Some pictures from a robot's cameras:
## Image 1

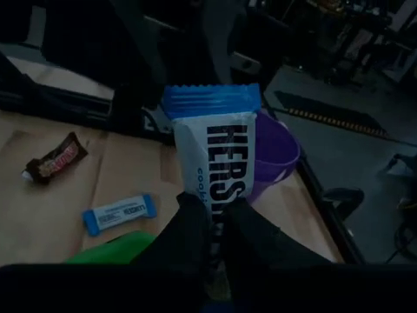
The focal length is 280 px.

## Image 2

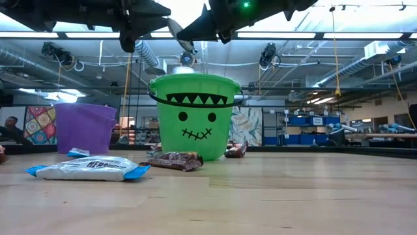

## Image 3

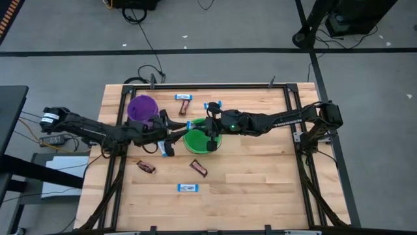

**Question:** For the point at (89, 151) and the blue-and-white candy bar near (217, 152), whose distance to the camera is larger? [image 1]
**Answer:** point at (89, 151)

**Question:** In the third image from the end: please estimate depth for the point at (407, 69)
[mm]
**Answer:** 4923

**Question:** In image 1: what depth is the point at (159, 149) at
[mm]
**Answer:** 501

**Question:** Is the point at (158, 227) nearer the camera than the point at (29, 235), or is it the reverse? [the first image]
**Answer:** point at (29, 235)

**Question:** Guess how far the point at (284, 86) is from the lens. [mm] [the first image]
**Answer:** 3726

